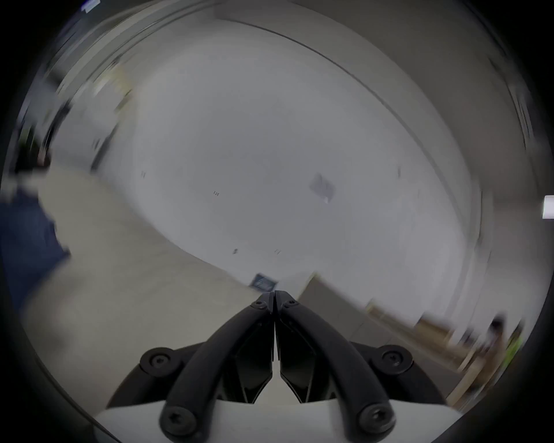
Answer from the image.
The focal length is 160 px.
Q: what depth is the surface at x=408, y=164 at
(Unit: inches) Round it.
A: approx. 57in
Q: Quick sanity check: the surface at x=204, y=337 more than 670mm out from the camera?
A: no
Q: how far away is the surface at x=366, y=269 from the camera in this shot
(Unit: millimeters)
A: approx. 1357mm
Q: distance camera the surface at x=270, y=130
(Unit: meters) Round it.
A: approx. 1.19m
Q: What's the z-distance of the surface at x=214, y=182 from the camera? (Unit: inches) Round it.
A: approx. 44in
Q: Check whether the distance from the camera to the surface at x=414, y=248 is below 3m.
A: yes
